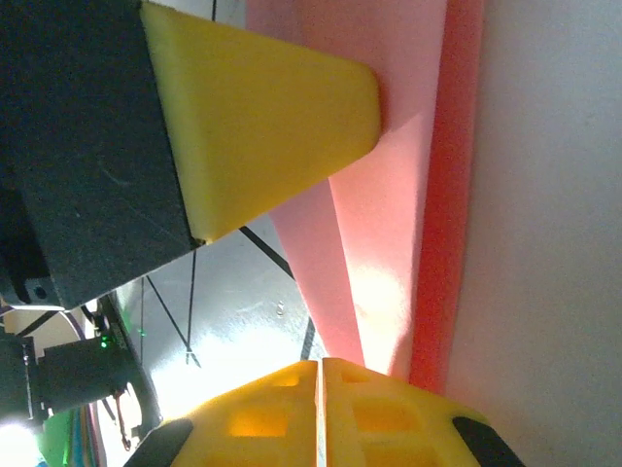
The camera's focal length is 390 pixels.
Query: which is deeper the spot at (x=582, y=72) or the spot at (x=327, y=299)
Result: The spot at (x=327, y=299)
Query: If you stretched a string from the spot at (x=327, y=299) straight to the spot at (x=480, y=285), how long would it be? Roughly is fine. Don't use digits.
Result: Five centimetres
Query: Estimate the camera's range to the spot at (x=281, y=106). Roughly is fine. Don't use digits.
Result: Six centimetres
